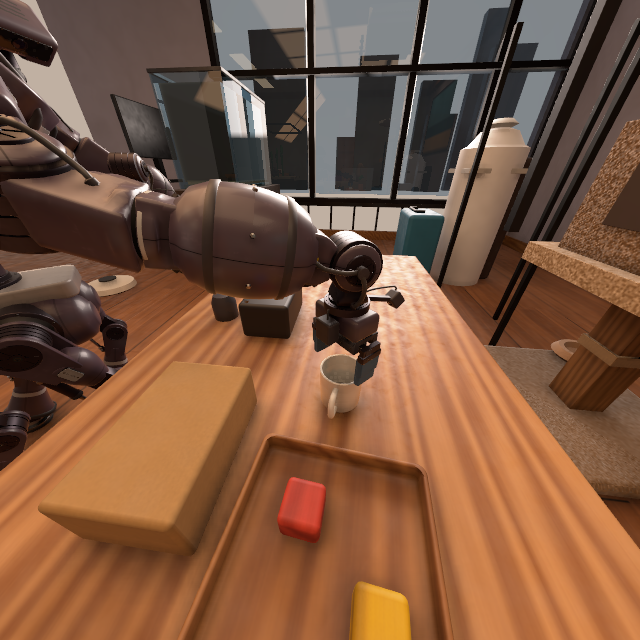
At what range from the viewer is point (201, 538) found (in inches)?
12.08

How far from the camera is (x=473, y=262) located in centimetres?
195.3

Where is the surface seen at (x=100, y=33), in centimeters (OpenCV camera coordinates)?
(-248.8, -324.7, 262.6)

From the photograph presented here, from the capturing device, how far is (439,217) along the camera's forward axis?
1.565 metres

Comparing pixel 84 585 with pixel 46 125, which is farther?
pixel 46 125

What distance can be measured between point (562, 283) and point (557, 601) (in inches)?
109.88

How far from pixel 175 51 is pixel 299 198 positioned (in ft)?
6.614

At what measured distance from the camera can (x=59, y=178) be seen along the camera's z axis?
0.670ft

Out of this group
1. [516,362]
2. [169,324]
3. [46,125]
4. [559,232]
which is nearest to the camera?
[46,125]

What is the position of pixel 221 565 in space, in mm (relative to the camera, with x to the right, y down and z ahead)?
(-118, 293, 277)

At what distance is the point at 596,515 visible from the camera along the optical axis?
331 mm

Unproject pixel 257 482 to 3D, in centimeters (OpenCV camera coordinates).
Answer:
(-9.6, 25.0, 35.6)

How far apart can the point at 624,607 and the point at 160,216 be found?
0.647 m

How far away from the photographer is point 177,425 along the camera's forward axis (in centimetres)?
33.5

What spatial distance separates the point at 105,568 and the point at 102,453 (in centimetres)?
13.3

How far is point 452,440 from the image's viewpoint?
0.422 m

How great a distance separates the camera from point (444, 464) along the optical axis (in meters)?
0.387

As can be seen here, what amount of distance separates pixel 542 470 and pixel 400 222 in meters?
1.812

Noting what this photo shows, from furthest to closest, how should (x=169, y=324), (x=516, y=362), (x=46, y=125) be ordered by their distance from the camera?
(x=169, y=324), (x=516, y=362), (x=46, y=125)

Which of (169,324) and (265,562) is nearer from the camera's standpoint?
(265,562)

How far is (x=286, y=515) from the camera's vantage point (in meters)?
0.287

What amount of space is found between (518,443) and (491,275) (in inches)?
94.23

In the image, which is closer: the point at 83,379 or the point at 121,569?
the point at 121,569
